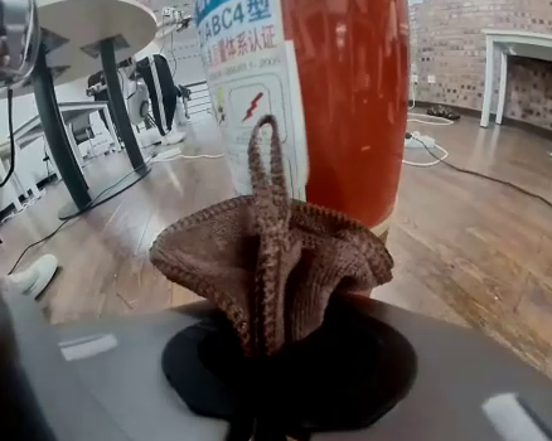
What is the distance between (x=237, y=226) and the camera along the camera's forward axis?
0.314 ft

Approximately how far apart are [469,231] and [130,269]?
0.641m

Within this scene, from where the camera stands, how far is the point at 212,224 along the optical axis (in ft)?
0.310

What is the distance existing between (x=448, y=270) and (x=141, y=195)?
0.855 meters

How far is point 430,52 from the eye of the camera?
44.44 inches

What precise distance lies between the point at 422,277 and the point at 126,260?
20.99 inches

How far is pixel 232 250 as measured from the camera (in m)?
0.094

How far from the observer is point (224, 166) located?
27.81 inches

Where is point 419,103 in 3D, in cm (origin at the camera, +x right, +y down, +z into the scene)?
(160.8, -130.9, 155.5)

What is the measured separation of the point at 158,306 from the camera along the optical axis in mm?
258

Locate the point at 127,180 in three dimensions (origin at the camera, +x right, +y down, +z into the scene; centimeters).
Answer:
(-69.8, -16.9, 77.2)

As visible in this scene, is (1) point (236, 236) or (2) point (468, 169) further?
(2) point (468, 169)

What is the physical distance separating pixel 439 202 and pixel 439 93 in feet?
6.780

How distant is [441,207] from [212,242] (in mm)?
431

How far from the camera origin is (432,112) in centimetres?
107.8

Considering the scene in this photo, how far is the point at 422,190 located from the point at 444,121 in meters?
1.145

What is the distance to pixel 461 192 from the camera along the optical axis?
328 millimetres

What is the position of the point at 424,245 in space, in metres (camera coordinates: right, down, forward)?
(0.236, 0.045, 0.253)

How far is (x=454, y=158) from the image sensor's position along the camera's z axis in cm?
45.8
